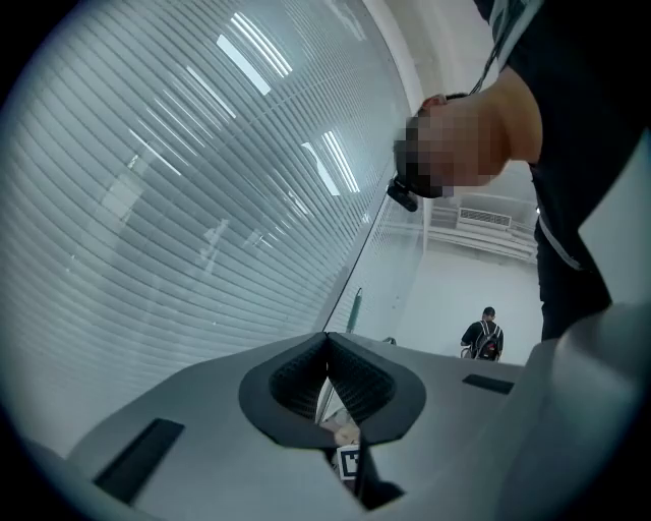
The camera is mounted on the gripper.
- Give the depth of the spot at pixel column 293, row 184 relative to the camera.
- Depth: 32.0 centimetres.
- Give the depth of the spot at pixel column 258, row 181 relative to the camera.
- Depth: 26.2 centimetres.
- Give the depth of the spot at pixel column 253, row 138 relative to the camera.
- Depth: 22.7 centimetres.
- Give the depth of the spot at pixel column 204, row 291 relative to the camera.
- Depth: 22.9 centimetres.
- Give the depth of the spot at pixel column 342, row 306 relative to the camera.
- Depth: 58.7 centimetres.
